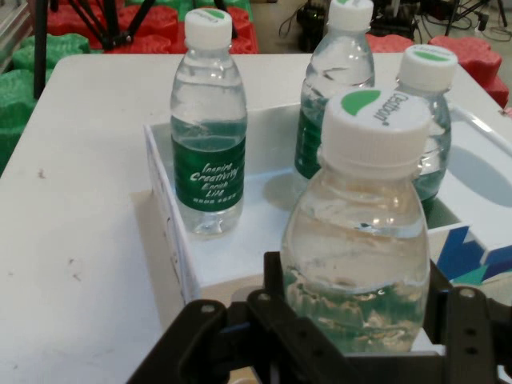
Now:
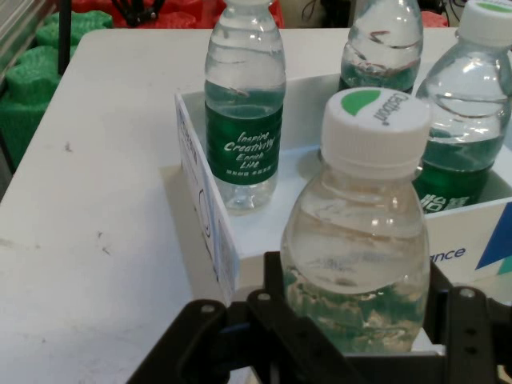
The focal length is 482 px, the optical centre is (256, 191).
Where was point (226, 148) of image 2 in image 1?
[192, 178]
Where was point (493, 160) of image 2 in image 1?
[437, 190]
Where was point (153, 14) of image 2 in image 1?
[128, 37]
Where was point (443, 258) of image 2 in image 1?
hidden
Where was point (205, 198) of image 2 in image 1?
[171, 225]
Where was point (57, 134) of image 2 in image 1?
[31, 161]
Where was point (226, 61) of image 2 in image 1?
[191, 97]
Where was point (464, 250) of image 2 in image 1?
hidden
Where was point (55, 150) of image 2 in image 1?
[29, 177]
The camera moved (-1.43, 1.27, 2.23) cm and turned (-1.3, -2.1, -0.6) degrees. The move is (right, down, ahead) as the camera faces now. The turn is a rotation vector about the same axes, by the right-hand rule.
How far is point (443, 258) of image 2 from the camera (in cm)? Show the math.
Same point in image 1: hidden, so can't triangulate
Depth ~ 33.3 cm
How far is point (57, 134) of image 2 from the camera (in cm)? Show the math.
Same point in image 1: (31, 161)
Lens distortion: small
With the camera's turn undone = (31, 161) rotated by (1.3, 2.1, 0.6) degrees = (52, 148)
Parallax in y = 148 - 134 = 14 px
Pixels from centre = 148 - 191 = -43 px
Depth = (focal length * move down - pixels from centre * move ahead) / parallax = (482 * 1.27 - (-43) * 2.23) / 14 = (612.14 - (-95.89)) / 14 = 708.03 / 14 = 50.6 cm
